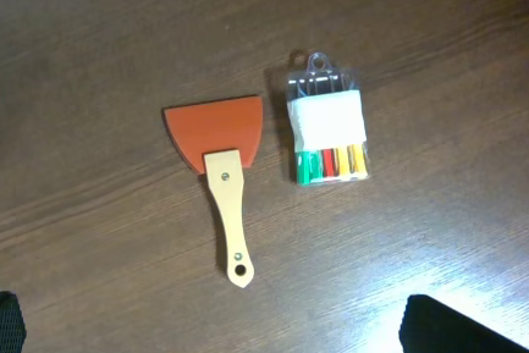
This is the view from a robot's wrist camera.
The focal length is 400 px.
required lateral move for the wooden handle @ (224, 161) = right
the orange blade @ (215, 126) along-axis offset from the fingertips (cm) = 30
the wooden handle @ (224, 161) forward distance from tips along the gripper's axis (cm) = 28
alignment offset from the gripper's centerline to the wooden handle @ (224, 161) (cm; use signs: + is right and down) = [1, 8]
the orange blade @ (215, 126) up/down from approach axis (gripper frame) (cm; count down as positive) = 6
